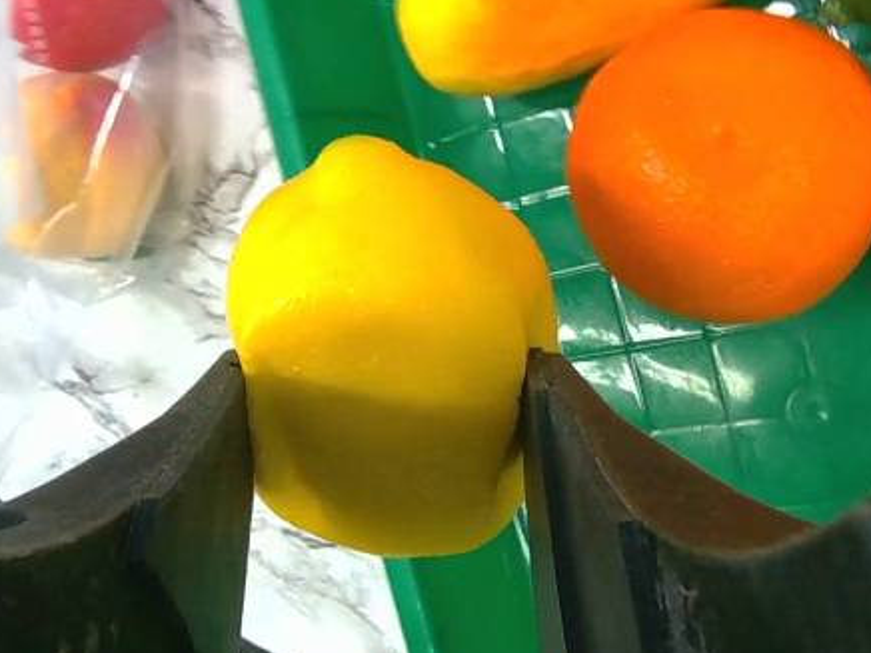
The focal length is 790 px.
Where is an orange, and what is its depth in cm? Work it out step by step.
Pixel: (734, 146)
Edge pixels: (693, 317), (768, 15)
Apparent size = sqrt((768 - 693)^2 + (317 - 15)^2) = 311 px
Physical size: about 7.0 cm
Depth = focal length * physical size / apparent size = 790 * 7.0 / 311 = 17.8 cm
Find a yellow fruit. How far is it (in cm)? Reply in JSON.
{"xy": [390, 296], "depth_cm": 12.2}
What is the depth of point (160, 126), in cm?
32.8
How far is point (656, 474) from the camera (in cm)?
8.6
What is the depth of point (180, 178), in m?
0.350
